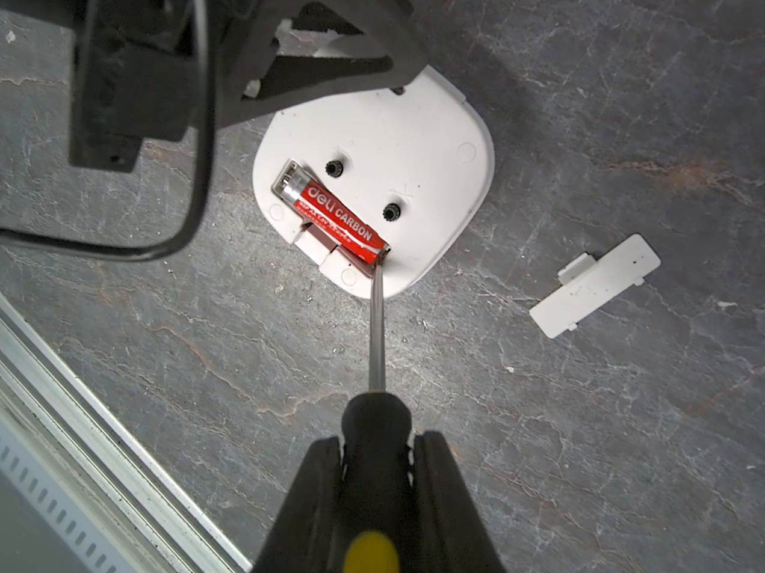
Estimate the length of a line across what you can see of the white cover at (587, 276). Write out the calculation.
True size ≈ 2.4 cm
Edge pixels: (575, 259), (605, 302)
Size in the image = √((605 - 575)² + (302 - 259)²) = 52 px
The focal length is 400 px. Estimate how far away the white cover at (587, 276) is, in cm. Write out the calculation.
Distance from the camera = focal length × true size / size in the image = 400 × 2.4 / 52 = 18.5 cm
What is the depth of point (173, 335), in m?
0.256
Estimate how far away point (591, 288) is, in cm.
18.6
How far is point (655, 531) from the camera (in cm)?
19.9
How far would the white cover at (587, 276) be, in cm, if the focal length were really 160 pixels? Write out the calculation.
Distance from the camera = focal length × true size / size in the image = 160 × 2.4 / 52 = 7.4 cm
